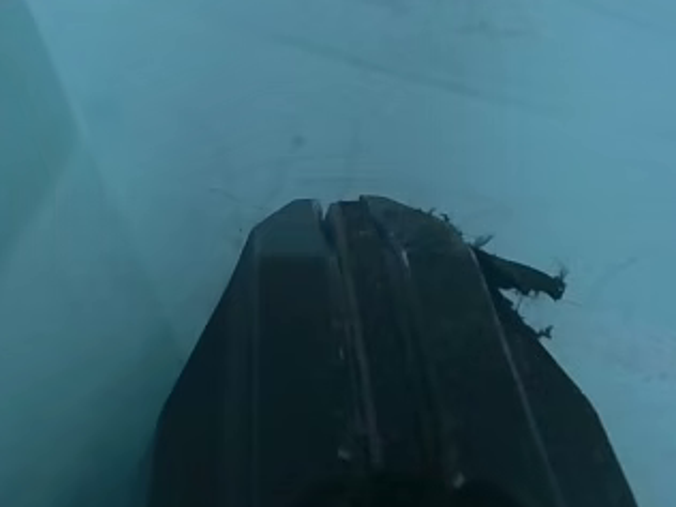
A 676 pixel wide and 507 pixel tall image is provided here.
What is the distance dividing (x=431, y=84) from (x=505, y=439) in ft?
0.194

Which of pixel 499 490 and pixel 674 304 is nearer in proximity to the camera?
pixel 499 490

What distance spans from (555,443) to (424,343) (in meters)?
0.011

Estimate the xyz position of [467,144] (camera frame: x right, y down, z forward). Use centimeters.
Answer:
(1.6, -1.4, 10.6)

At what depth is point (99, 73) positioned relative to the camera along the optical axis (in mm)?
103

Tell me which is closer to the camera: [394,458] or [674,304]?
[394,458]

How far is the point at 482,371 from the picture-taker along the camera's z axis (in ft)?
0.214

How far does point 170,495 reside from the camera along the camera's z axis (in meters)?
0.063

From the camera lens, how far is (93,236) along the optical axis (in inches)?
3.70

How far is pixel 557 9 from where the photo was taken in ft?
0.376

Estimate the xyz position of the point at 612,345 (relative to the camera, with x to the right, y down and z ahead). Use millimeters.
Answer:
(29, 10, 94)

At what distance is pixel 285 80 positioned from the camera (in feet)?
0.357

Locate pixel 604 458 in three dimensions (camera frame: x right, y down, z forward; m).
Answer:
(0.019, 0.015, 0.065)

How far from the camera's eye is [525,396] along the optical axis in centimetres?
6.5

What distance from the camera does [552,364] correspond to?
6.9 cm

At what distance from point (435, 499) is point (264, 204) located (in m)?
0.050

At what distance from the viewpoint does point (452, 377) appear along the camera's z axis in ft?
0.210

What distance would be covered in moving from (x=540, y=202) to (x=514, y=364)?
0.040m

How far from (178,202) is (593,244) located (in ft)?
0.159

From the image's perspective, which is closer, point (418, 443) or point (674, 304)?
point (418, 443)
